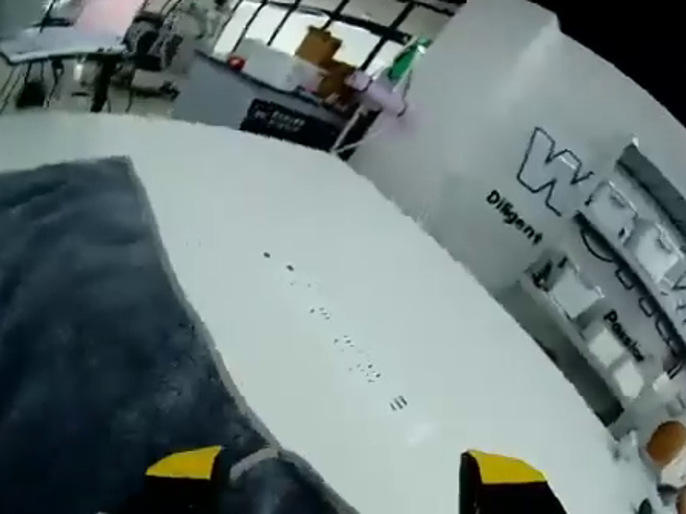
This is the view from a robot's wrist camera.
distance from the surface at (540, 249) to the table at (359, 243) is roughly 2.02 m
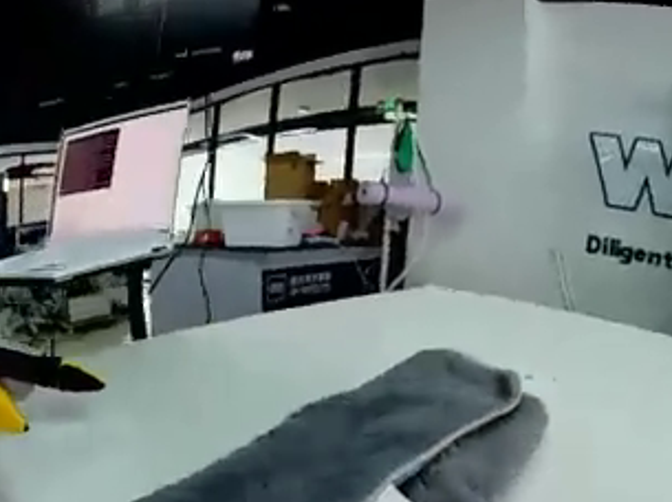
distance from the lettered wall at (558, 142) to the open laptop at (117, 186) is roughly 2.46 m
